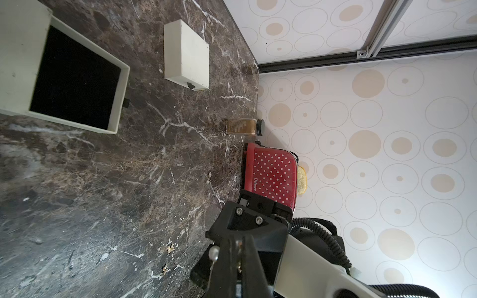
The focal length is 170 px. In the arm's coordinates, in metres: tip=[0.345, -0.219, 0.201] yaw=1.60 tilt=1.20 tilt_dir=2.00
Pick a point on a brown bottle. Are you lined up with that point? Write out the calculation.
Brown bottle: pixel (239, 126)
Spot straight below the gripper: (63, 196)
Gap right in the picture: about 0.352 m
Gap up in the picture: about 0.073 m
Picture right, in the arm's axes = (cos(yaw), sin(yaw)) = (cos(1.60), sin(1.60)) = (-0.029, 1.000)
Picture up, in the arm's axes = (-sin(yaw), cos(yaw)) = (-1.000, -0.029)
Move = gap right * picture right + gap up * picture up = 0.352 * (-0.029, 1.000) + 0.073 * (-1.000, -0.029) = (-0.083, 0.350) m
Goal = tip + move = (0.345, -0.219) + (-0.083, 0.350) = (0.262, 0.131) m
Length of the move = sqrt((-0.083)^2 + 0.350^2) = 0.360 m
Lined up (within 0.02 m)? 0.360 >= 0.02, so no
